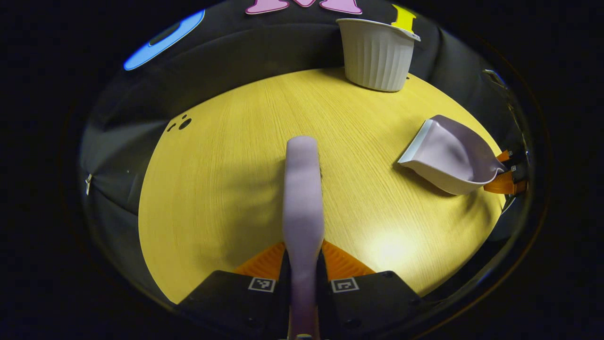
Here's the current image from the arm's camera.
Where along the depth axis is the broom @ (303, 198), counting from the camera? 121 mm, roughly.
Give the depth of the point at (179, 158) relative to the camera. Roughly 267 mm from the viewpoint.
I'd like the distance from the camera to the desktop @ (226, 179). The depth is 216 mm.
